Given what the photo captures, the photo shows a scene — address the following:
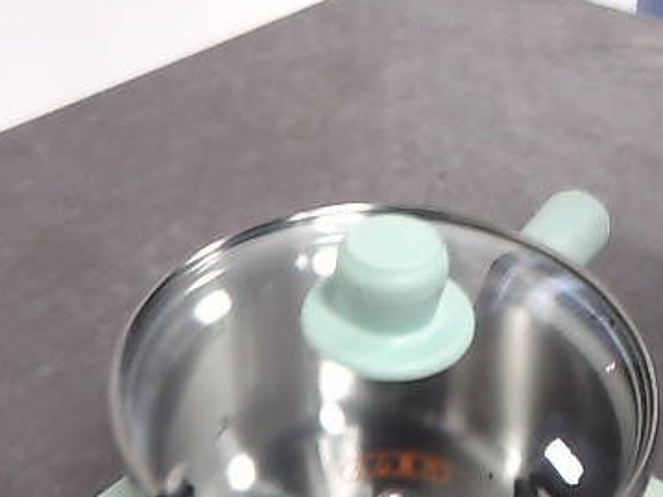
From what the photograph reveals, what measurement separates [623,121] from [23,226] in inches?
17.89

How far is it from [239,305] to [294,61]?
512mm

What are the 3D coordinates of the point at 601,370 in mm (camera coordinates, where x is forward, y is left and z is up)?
(260, -85, -38)

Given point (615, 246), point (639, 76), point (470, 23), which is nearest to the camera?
point (615, 246)

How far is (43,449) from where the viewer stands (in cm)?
40.7

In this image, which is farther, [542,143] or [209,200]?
[542,143]

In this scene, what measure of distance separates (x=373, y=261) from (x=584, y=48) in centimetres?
63.0

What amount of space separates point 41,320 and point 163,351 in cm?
24.9

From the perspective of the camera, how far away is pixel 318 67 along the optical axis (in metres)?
0.753

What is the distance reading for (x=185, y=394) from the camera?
10.25 inches

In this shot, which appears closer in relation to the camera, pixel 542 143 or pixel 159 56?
pixel 542 143

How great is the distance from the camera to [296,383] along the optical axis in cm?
28.0

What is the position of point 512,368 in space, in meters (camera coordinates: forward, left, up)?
(0.279, -0.061, -0.041)

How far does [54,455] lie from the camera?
40.3cm

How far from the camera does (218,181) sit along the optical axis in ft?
1.972

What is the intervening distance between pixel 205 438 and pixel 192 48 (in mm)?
576

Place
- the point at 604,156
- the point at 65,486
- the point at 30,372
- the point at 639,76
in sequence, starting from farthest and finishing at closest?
1. the point at 639,76
2. the point at 604,156
3. the point at 30,372
4. the point at 65,486

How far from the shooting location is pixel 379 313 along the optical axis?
22.1 centimetres

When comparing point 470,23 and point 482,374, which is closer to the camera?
point 482,374

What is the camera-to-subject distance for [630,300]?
1.617 feet

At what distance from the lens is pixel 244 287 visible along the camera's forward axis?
11.21 inches

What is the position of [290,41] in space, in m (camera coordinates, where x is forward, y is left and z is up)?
(0.793, 0.037, 0.191)

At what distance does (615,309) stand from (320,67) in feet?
1.745
